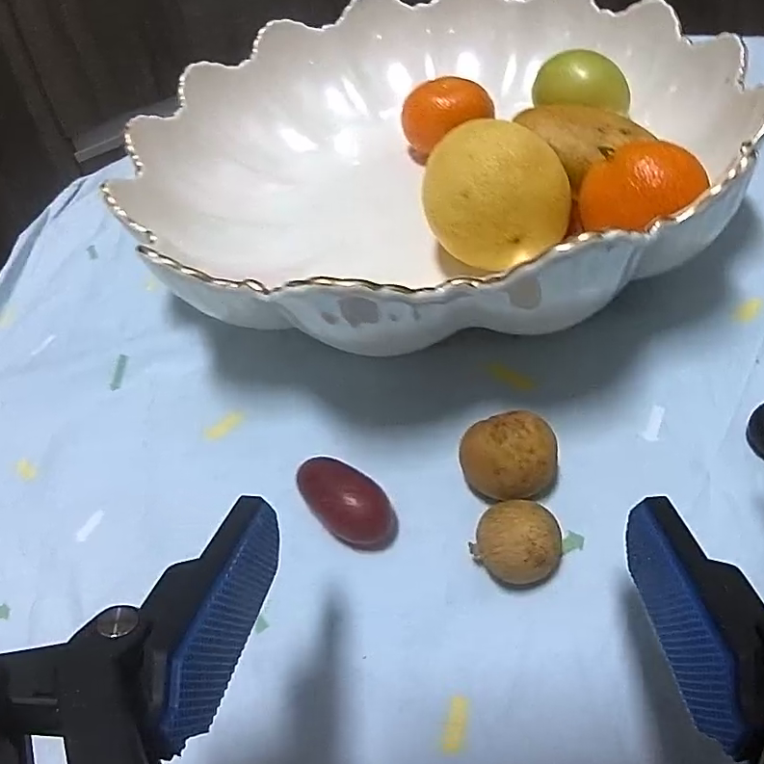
Set the gripper width for the small round tan fruit at pixel (514, 545): how wide is it?
23 mm.
Find the distance between the green fruit at pixel (579, 75) and the camera.
251 mm.
